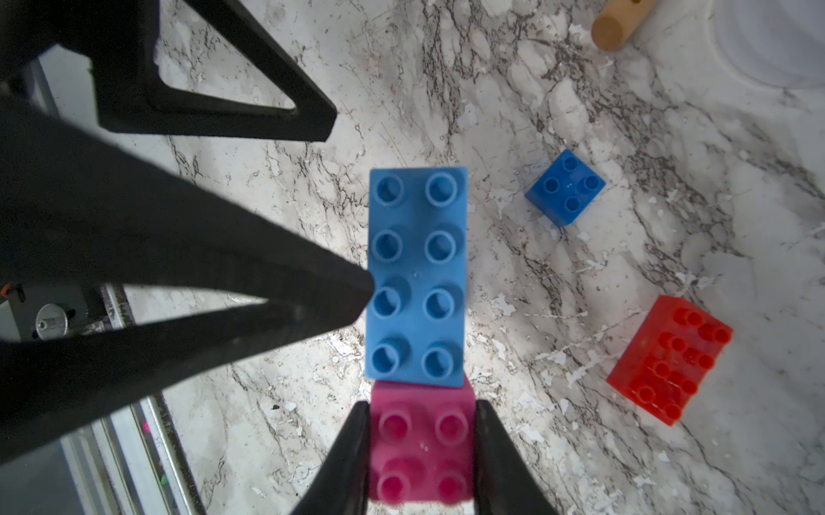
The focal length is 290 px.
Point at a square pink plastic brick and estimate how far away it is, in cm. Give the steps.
Pixel: (422, 419)
Endpoints: (370, 439), (473, 440)
Apparent size = √((473 - 370)² + (440 - 439)²) = 103 px
Physical size ≈ 2.8 cm
Distance = focal length × physical size / apparent size = 290 × 2.8 / 103 = 7.9 cm
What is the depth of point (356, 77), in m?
0.216
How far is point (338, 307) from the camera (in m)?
0.070
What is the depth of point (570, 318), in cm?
19.3
